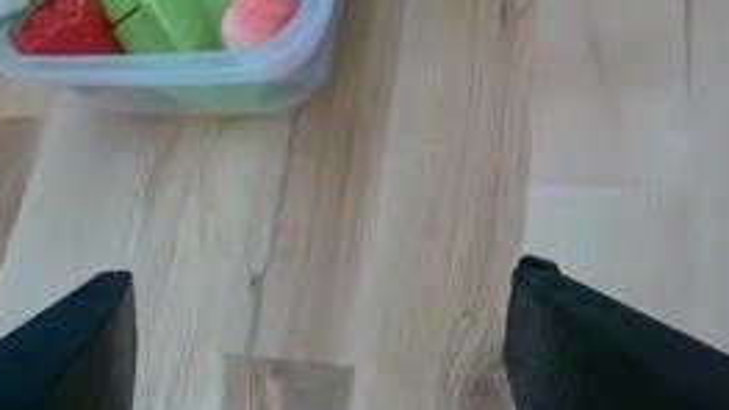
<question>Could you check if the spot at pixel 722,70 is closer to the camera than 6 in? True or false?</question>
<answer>false</answer>
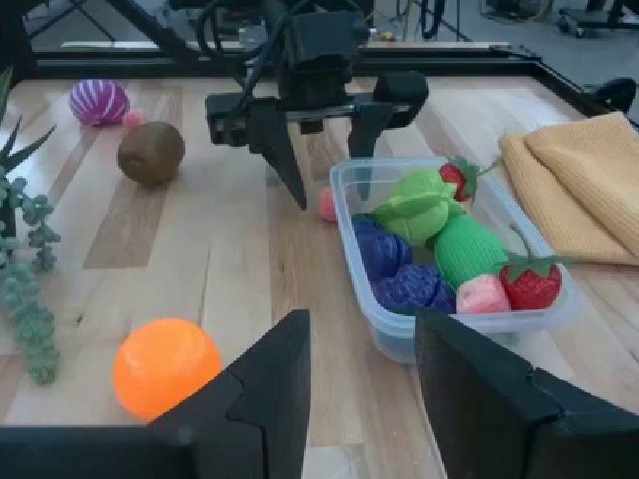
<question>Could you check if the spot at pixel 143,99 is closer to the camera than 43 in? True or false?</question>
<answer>true</answer>
